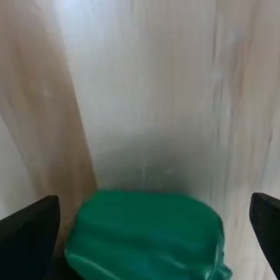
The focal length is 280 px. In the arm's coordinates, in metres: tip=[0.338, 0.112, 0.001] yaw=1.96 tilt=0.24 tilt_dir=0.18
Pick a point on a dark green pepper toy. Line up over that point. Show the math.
Dark green pepper toy: at (146, 249)
Where the gripper would land: (153, 207)
Offset right in the image ≈ -0.003 m
Offset up in the image ≈ 0.003 m
Image right, in the arm's axes = (cos(yaw), sin(yaw)) = (cos(1.96), sin(1.96)) = (-0.379, 0.925)
Image up, in the arm's axes = (-sin(yaw), cos(yaw)) = (-0.925, -0.379)
Move = offset right * image right + offset up * image up = -0.003 * (-0.379, 0.925) + 0.003 * (-0.925, -0.379) = (-0.002, -0.004) m
Target = tip + move = (0.338, 0.112) + (-0.002, -0.004) = (0.336, 0.108) m
Length of the move = sqrt((-0.002)^2 + (-0.004)^2) = 0.004 m
Lined up already (within 0.02 m)? 0.004 < 0.02, so yes
